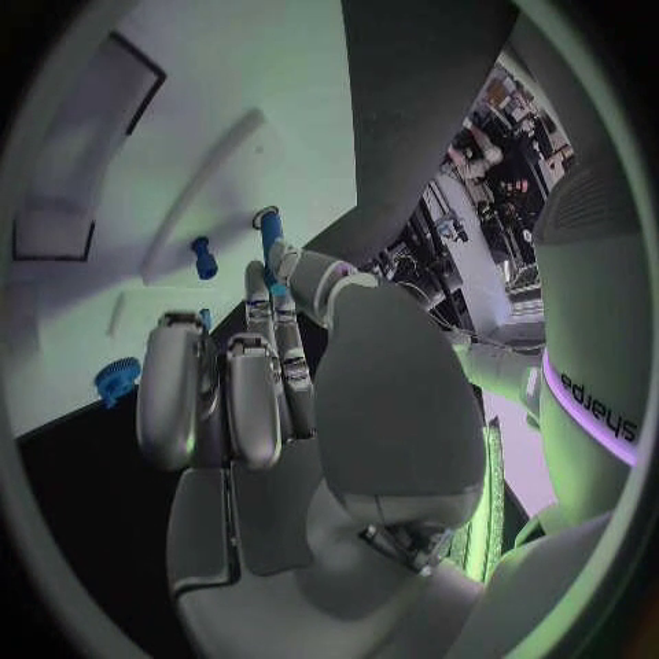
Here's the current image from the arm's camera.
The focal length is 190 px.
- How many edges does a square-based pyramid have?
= A square-based pyramid has eight edges.
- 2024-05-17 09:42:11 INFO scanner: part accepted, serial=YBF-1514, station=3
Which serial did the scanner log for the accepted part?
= YBF-1514
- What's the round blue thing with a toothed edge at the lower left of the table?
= It looks like a blue gear.
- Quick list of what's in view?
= Robot hand, robot body, pale table, several blue parts, cluttered workspace behind
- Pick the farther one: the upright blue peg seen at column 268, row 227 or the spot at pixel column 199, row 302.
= spot at pixel column 199, row 302
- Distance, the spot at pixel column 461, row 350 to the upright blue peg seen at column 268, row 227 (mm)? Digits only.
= 530
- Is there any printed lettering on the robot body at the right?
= Yes, there is lettering printed on it next to a purple band.
